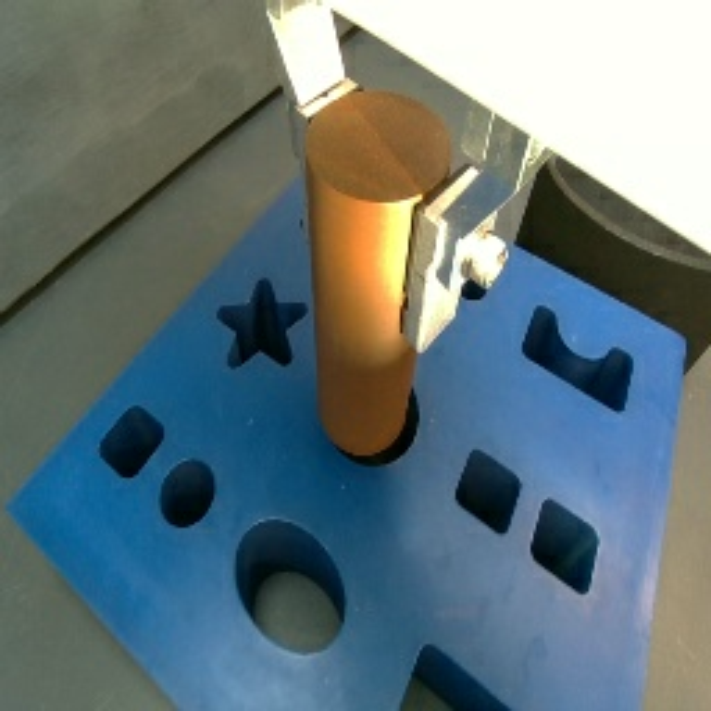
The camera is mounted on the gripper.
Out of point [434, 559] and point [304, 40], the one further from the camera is point [434, 559].
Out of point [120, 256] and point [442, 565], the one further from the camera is point [120, 256].
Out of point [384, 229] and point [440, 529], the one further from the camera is point [440, 529].
